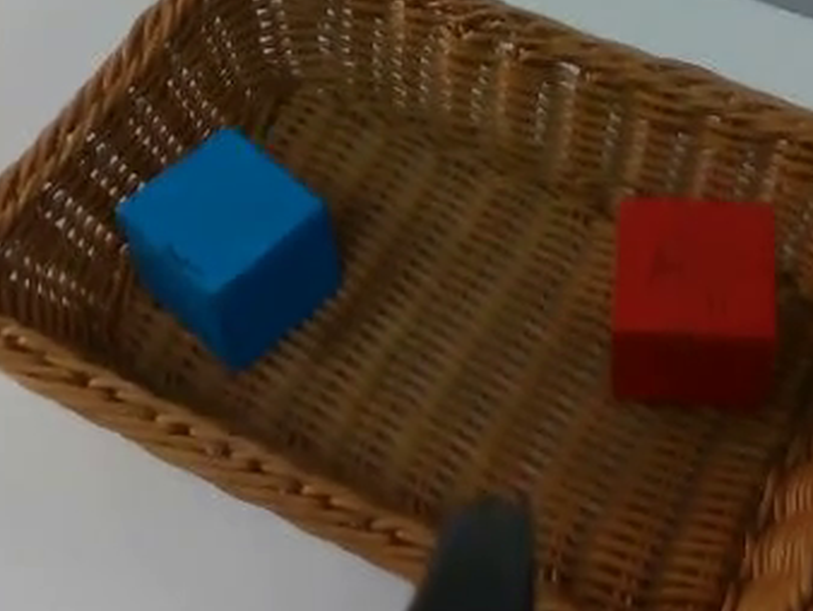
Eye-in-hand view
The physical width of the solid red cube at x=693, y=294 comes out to 0.049 m.
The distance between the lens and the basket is 0.537 m.
